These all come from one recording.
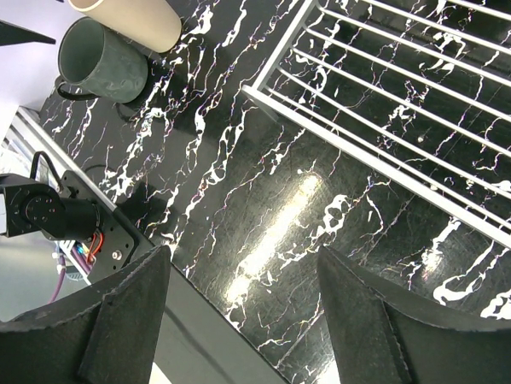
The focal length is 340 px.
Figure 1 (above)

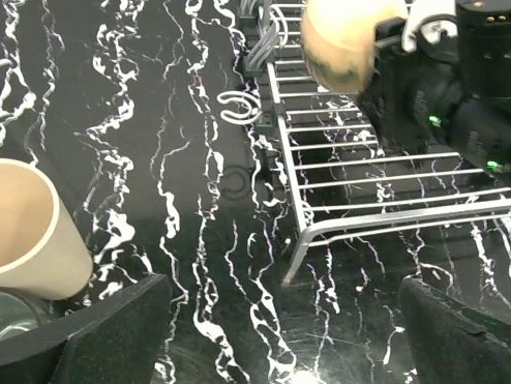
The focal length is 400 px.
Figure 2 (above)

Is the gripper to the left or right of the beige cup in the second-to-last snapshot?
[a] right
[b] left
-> [a]
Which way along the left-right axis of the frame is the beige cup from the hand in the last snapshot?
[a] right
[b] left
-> [b]
